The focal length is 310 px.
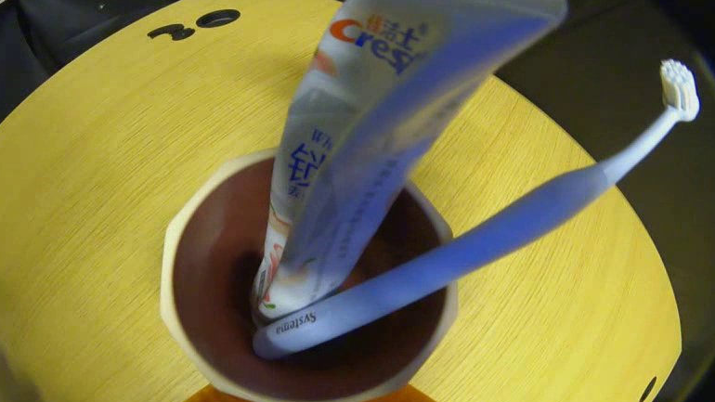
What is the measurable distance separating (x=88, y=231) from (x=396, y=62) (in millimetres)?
232

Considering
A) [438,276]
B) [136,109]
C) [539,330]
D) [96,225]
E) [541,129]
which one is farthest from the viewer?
[541,129]

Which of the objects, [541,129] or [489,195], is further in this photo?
[541,129]

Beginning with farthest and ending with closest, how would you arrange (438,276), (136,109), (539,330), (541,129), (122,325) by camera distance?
(541,129) > (136,109) > (539,330) > (122,325) > (438,276)

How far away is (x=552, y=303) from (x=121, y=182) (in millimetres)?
349

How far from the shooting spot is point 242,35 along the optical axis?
0.841 ft

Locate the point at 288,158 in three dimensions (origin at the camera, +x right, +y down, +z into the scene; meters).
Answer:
(-0.018, -0.013, 0.077)

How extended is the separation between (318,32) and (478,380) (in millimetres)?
375

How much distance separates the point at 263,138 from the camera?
20.4cm

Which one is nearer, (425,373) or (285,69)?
(425,373)

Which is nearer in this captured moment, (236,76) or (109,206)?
(109,206)

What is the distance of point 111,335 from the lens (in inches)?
4.96

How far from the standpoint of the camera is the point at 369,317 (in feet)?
0.24

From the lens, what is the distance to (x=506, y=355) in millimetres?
165

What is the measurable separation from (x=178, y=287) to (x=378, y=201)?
0.196 ft

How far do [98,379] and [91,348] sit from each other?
2.7 cm

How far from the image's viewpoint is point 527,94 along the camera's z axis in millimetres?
262

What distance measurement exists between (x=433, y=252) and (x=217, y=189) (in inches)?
2.54

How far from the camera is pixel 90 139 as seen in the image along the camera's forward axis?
0.598 ft

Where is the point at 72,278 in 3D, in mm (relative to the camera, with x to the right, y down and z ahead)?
(-203, 61, 134)

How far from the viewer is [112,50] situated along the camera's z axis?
0.774 feet

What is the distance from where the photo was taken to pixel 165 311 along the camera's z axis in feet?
0.20

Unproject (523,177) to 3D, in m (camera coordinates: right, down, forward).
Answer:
(0.142, -0.024, 0.225)
